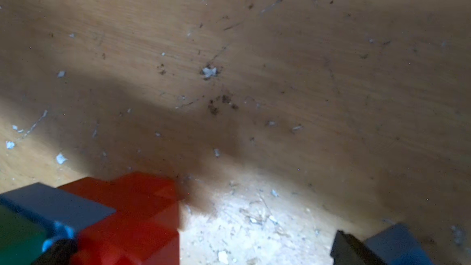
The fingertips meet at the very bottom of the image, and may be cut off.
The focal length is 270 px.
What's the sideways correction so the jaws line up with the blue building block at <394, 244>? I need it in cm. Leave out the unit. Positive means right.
+7.5

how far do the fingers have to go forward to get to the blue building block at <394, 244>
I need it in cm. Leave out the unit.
0.8

